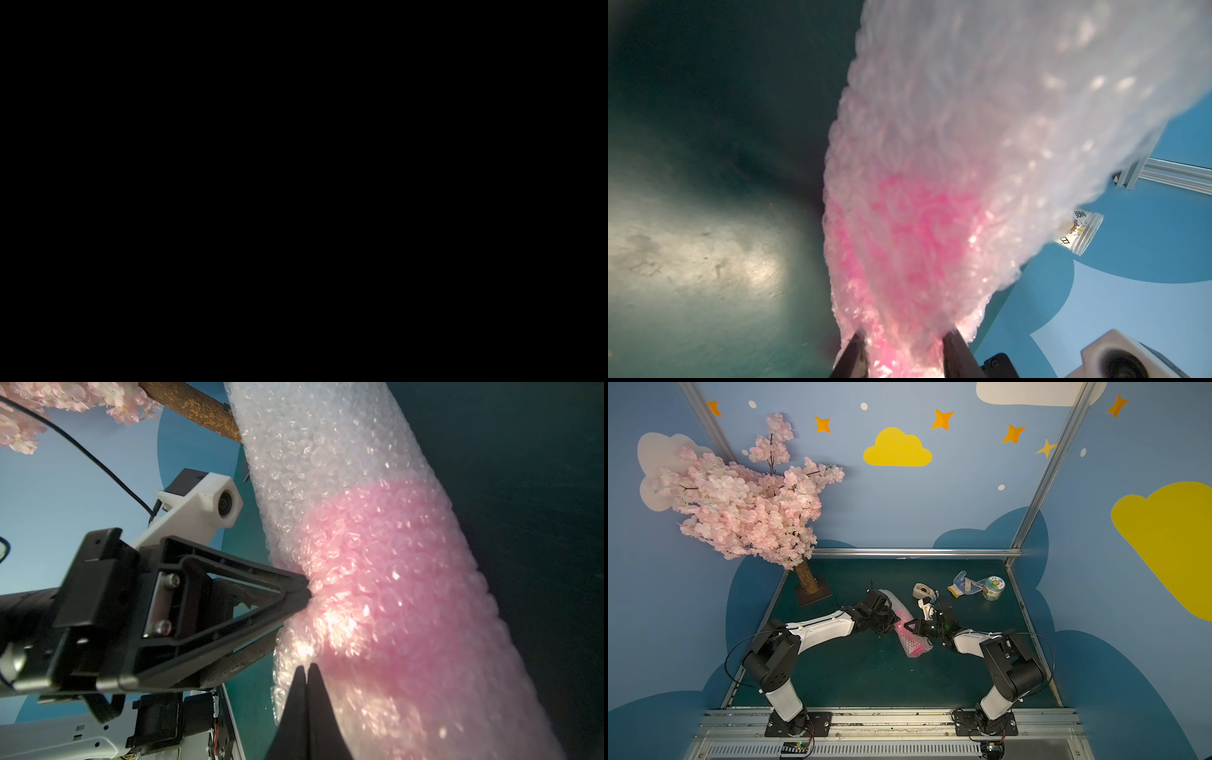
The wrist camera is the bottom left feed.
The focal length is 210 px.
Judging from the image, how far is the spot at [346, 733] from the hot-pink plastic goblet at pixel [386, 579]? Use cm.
about 6.0 centimeters
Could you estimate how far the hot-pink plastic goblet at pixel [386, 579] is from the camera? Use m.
about 0.088 meters
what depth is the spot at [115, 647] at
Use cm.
about 8.4 centimeters
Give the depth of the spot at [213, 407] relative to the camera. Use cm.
about 40.2 centimeters
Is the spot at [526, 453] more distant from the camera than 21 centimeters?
nope
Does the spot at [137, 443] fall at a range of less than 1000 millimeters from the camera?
yep
